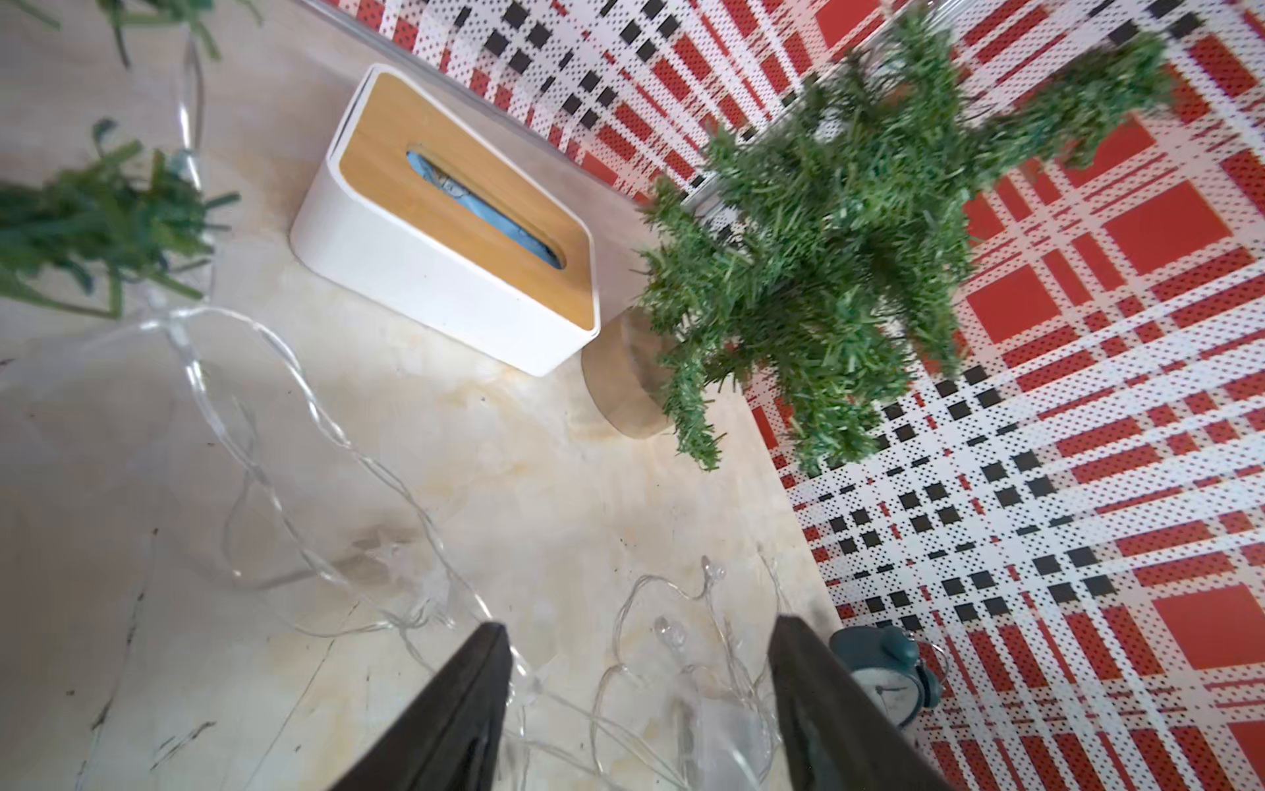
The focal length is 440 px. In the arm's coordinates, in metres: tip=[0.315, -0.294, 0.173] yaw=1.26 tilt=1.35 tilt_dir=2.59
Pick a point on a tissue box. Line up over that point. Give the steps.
Tissue box: at (415, 229)
Going straight down, the gripper lands at: (338, 741)
Gap right in the picture ≈ -0.076 m (measured in the arm's xy plane; from this camera angle, the point appears right of the landing spot)
Gap up in the picture ≈ 0.191 m
Picture right, in the arm's axes = (cos(yaw), sin(yaw)) = (cos(1.26), sin(1.26)) = (0.306, 0.952)
Picture up, in the arm's axes = (-sin(yaw), cos(yaw)) = (-0.952, 0.306)
Move = gap right · picture right + gap up · picture up = -0.076 · (0.306, 0.952) + 0.191 · (-0.952, 0.306) = (-0.205, -0.014) m
Target = tip + move = (0.315, -0.294) + (-0.205, -0.014) = (0.110, -0.308) m
Distance to move = √((-0.205)² + (-0.014)²) = 0.205 m
Lined up before moving (within 0.02 m)? 0.205 ≥ 0.02, so no
